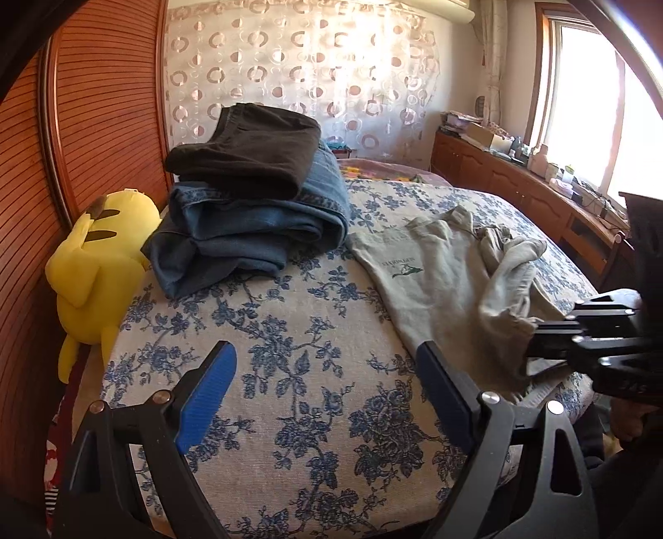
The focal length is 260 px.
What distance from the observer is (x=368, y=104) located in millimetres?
1713

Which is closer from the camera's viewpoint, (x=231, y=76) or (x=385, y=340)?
(x=385, y=340)

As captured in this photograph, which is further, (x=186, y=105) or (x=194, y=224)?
(x=186, y=105)

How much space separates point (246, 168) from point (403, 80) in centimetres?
218.9

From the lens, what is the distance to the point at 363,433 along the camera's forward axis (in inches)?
5.40

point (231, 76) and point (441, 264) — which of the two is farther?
point (231, 76)

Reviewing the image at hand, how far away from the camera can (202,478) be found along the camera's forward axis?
0.335 feet

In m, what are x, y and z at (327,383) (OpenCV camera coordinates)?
(0.001, 0.069, 0.162)

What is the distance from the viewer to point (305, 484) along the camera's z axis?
4.32 inches

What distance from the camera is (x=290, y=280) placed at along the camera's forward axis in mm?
234

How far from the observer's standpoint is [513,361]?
0.510 ft

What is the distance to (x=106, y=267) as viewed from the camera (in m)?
0.366

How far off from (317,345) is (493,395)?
0.437 ft

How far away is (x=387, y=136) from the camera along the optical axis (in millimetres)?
1890

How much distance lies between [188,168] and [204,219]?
0.164ft

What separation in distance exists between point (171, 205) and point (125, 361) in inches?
5.10

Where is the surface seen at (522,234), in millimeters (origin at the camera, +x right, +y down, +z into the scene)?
(364, -84, 368)
